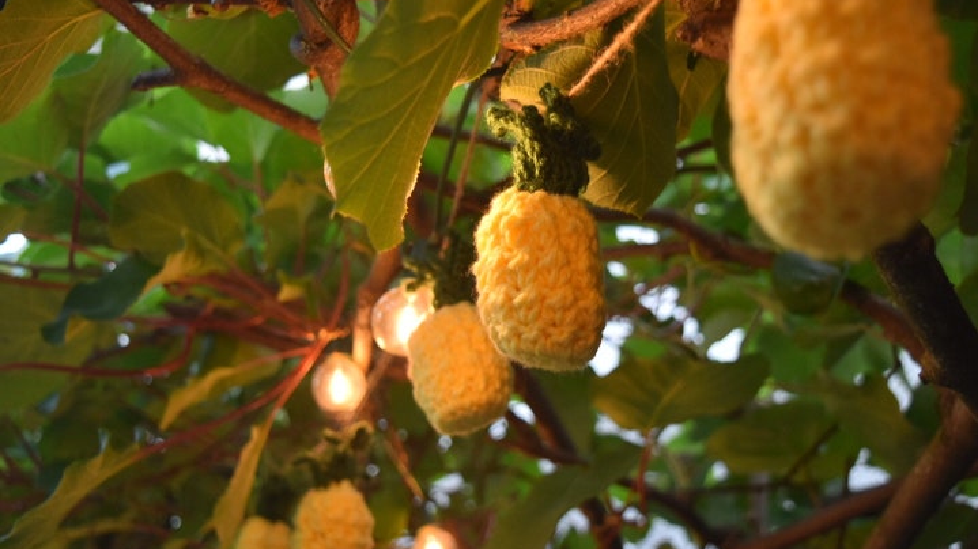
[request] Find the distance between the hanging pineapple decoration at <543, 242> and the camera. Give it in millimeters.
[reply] Close to 557 millimeters.
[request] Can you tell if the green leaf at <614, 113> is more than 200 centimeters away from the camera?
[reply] No
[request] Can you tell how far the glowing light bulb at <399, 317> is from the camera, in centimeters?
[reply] About 80.9 centimeters.
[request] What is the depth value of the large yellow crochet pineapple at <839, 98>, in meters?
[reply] 0.419 meters or so.
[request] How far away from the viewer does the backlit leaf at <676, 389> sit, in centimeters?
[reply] It's 92.8 centimeters away.
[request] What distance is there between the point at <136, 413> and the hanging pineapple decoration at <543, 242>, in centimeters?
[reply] Roughly 74.2 centimeters in a straight line.
